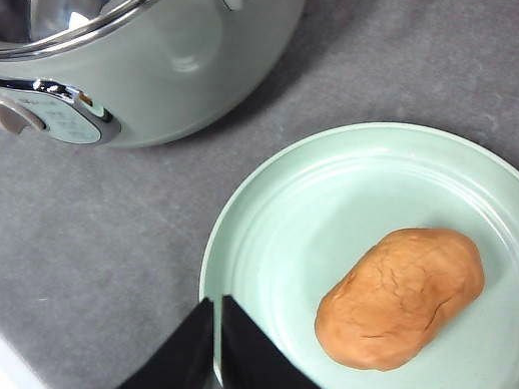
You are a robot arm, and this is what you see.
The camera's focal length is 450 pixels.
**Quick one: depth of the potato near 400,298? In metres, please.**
0.214 metres.

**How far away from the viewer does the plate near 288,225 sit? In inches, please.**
Close to 11.7 inches.

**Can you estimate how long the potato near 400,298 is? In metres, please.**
It measures roughly 0.088 metres.

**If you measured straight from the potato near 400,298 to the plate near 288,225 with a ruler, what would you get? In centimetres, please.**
Just about 9.6 centimetres.

